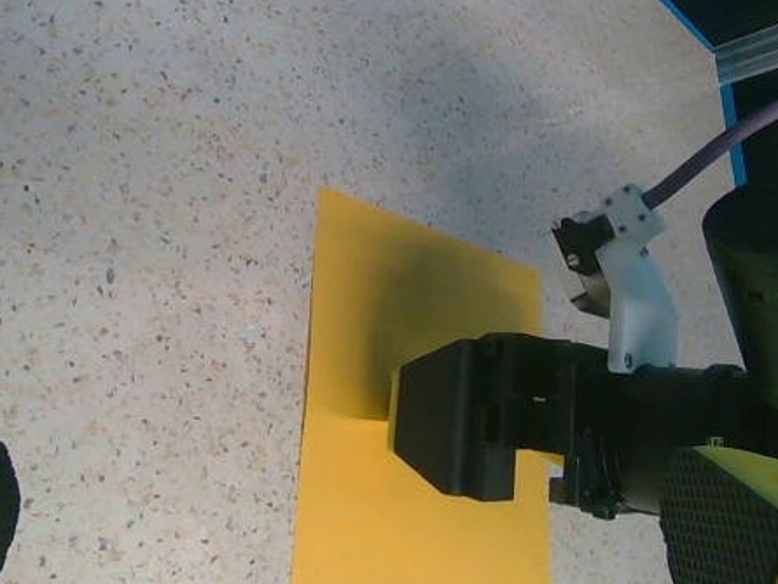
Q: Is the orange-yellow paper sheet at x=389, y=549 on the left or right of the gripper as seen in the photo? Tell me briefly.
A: That's right.
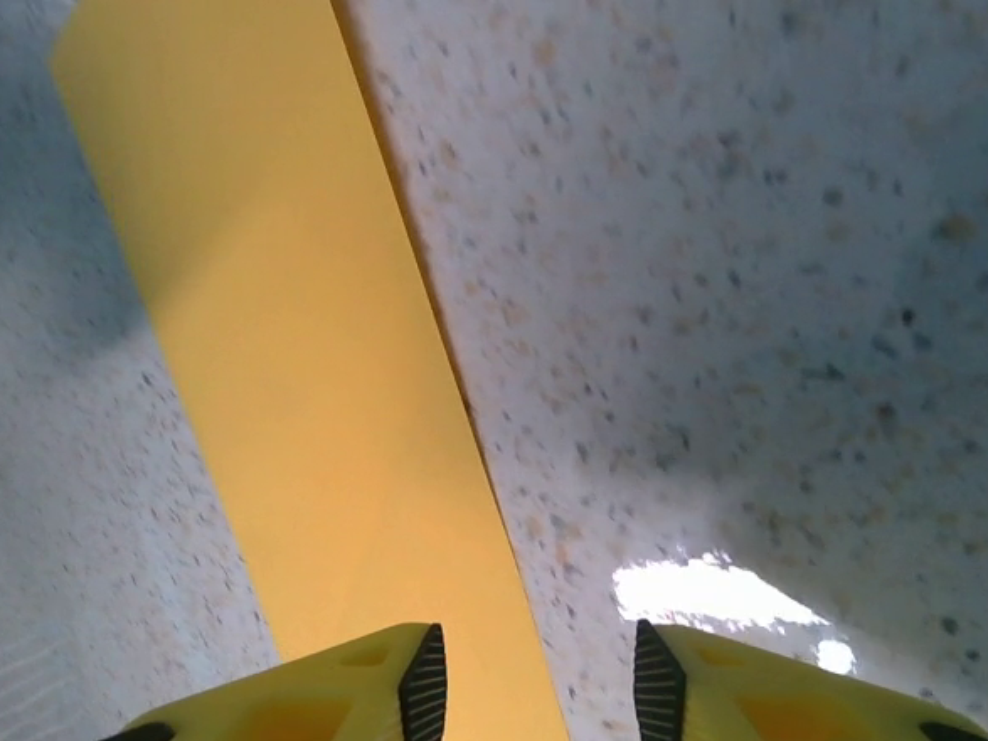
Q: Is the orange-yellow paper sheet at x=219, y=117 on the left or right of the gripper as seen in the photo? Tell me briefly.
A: That's left.
